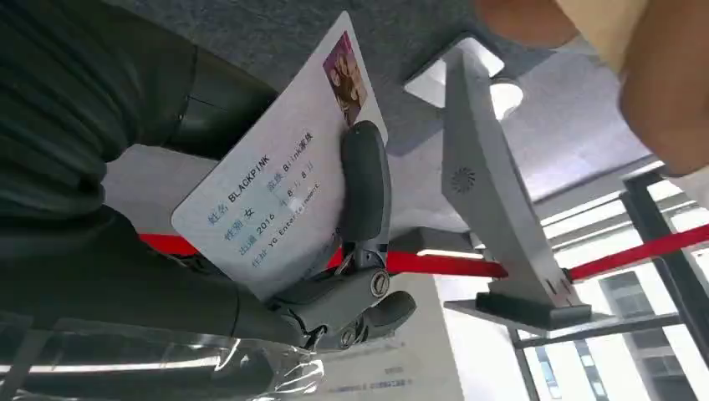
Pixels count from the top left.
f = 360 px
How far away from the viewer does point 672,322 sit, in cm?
259.7 cm.

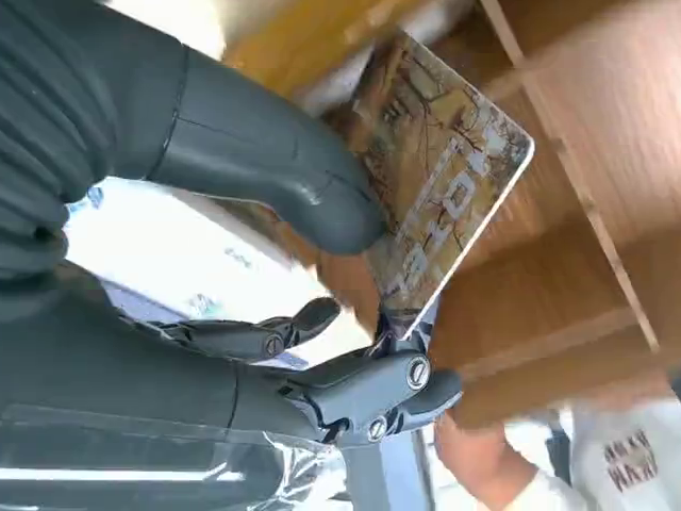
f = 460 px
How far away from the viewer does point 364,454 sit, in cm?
123.5 cm.

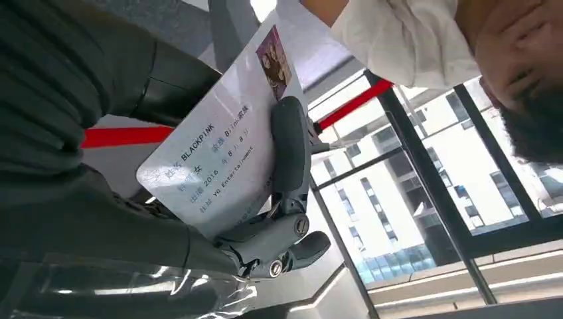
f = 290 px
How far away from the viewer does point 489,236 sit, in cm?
259.9 cm.

